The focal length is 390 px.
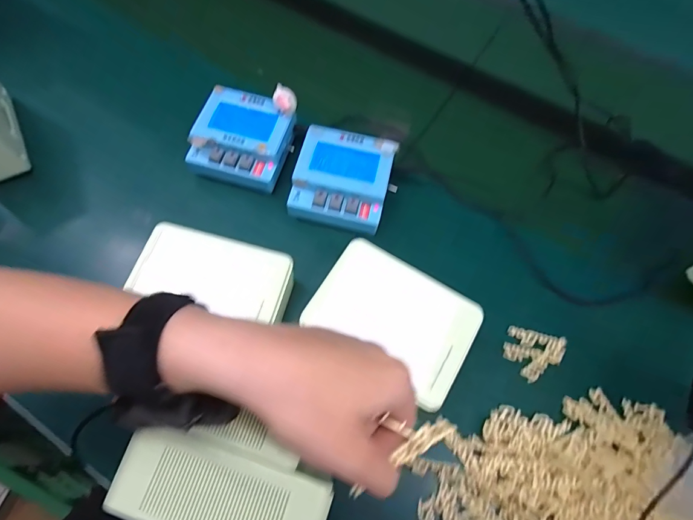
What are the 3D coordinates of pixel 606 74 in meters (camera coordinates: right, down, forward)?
(0.572, -0.410, 0.882)

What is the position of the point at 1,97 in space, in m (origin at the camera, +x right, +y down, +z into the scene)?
(-0.419, -0.197, 0.459)

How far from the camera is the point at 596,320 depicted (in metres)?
0.418

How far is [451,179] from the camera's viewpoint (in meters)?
0.466

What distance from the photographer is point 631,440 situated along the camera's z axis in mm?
355

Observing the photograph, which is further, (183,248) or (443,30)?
(443,30)

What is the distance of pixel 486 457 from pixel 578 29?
39.46 inches

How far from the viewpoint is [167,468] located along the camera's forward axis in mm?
248

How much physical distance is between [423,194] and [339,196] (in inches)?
3.94

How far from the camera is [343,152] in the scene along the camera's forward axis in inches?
17.08

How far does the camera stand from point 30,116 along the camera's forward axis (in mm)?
470

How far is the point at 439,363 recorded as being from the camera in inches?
13.28

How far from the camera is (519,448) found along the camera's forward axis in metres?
0.348

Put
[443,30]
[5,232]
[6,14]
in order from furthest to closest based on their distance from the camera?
1. [443,30]
2. [6,14]
3. [5,232]

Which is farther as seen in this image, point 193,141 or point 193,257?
point 193,141

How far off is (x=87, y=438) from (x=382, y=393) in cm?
22.8

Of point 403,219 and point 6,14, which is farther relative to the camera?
point 6,14

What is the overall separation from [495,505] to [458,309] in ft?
0.547

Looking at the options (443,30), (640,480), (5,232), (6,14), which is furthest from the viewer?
(443,30)

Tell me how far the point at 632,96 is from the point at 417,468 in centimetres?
90.1

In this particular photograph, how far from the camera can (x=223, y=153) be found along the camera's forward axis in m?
0.436

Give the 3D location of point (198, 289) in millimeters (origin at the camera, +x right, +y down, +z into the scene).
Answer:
(-134, 27, 349)

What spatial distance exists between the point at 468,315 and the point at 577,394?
143 millimetres
